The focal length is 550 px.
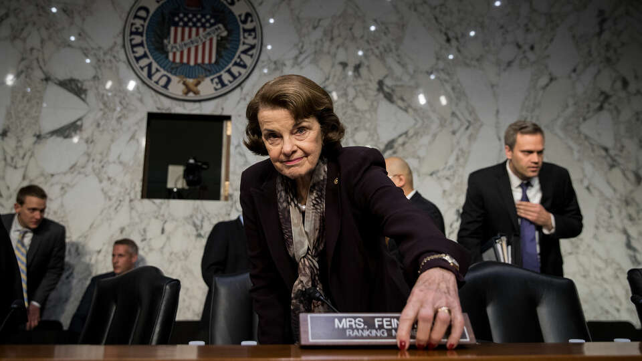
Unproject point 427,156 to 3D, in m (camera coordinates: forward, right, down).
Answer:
(4.82, 0.94, -0.21)

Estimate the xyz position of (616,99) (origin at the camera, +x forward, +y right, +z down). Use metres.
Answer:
(4.99, 2.69, -0.73)

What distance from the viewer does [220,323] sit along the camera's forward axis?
180 centimetres

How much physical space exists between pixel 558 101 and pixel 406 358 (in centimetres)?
480

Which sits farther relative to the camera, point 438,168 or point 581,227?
point 438,168

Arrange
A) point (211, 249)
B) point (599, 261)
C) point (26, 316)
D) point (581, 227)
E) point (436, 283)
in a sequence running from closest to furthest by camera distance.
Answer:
point (436, 283)
point (26, 316)
point (581, 227)
point (211, 249)
point (599, 261)

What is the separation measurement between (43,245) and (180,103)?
61.8 inches

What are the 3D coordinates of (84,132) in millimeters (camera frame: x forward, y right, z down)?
(4598, -1984, -407)

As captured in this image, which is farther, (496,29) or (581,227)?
(496,29)

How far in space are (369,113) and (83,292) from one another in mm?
2799

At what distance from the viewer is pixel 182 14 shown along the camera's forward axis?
4.86 meters

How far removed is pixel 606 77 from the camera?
5.02 metres

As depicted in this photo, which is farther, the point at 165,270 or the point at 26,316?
the point at 165,270

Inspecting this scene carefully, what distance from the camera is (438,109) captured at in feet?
16.1

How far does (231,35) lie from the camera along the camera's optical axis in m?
4.86

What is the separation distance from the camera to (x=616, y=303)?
4.64 m

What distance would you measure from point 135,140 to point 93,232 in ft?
2.74

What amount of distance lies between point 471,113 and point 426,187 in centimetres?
79

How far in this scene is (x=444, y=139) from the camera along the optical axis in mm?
4855

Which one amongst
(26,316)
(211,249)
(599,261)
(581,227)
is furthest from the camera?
(599,261)

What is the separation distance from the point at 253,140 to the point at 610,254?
4.25m

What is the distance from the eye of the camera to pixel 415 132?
15.9 ft

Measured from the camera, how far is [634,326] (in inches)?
181
